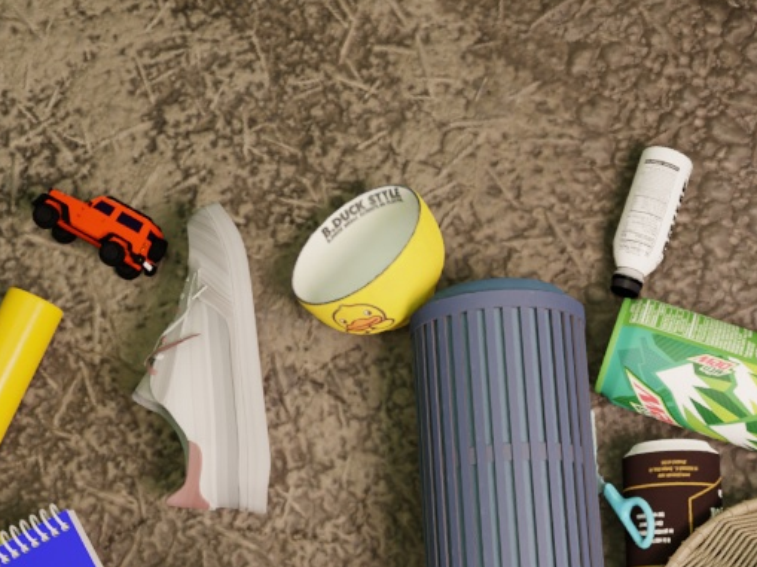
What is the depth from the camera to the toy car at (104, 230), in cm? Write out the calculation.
Edge pixels: (40, 194), (161, 261)
Actual size parallel to the image plane ~ 10.6 cm
Size in the image = sqrt((161 - 40)**2 + (261 - 194)**2) = 138 px
Focal length ~ 1360 px
Depth = focal length * actual size / size in the image = 1360 * 10.6 / 138 = 104.5 cm
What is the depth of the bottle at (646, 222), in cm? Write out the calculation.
Edge pixels: (672, 148), (622, 297)
Actual size parallel to the image plane ~ 12.0 cm
Size in the image = sqrt((672 - 622)**2 + (297 - 148)**2) = 157 px
Depth = focal length * actual size / size in the image = 1360 * 12.0 / 157 = 103.9 cm
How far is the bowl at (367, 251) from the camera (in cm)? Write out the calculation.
Edge pixels: (295, 259), (444, 259)
Actual size parallel to the image plane ~ 11.1 cm
Size in the image = 444 - 295 = 149 px
Depth = focal length * actual size / size in the image = 1360 * 11.1 / 149 = 101.3 cm
